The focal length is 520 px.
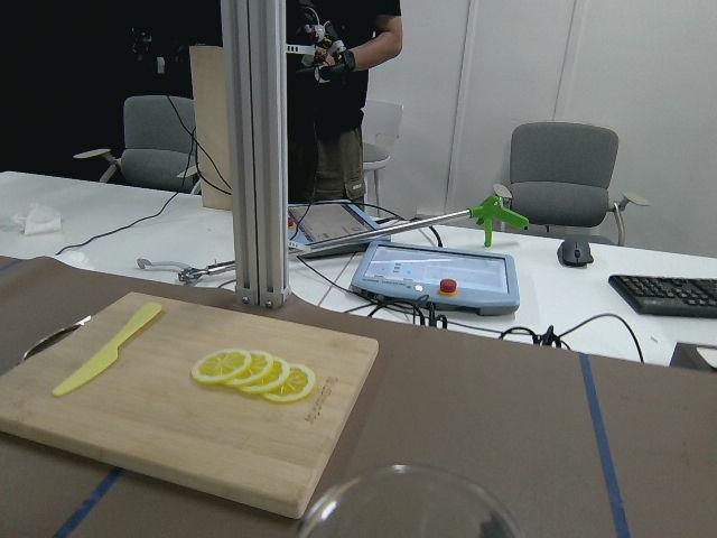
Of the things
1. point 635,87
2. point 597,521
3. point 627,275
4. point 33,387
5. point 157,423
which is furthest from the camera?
point 635,87

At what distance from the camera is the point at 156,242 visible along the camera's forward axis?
113.1cm

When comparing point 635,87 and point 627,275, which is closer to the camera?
point 627,275

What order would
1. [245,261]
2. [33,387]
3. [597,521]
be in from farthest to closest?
[245,261] > [33,387] > [597,521]

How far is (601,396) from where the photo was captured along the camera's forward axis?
0.54m

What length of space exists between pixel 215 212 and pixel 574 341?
907mm

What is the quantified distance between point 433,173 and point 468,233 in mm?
1302

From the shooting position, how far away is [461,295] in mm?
893

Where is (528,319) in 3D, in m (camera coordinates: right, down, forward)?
(0.288, 0.090, 0.886)

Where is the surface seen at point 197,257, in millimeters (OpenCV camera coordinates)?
(-333, -21, 1066)

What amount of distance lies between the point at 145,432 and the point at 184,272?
56.2 cm

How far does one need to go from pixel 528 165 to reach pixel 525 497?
198.4cm

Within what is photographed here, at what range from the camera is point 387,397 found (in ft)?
1.72

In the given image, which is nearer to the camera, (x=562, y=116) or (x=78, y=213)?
(x=78, y=213)

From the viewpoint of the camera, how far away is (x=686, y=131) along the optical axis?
2.20 metres

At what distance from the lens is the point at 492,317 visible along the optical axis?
88.4cm

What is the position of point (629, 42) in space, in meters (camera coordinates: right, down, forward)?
(1.104, -0.923, 2.116)

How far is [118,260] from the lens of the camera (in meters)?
1.04

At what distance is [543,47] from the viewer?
7.189ft

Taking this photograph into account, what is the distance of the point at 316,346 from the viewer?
0.57 metres

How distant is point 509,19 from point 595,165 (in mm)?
712

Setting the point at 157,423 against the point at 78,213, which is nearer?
the point at 157,423

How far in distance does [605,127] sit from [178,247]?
1944 mm
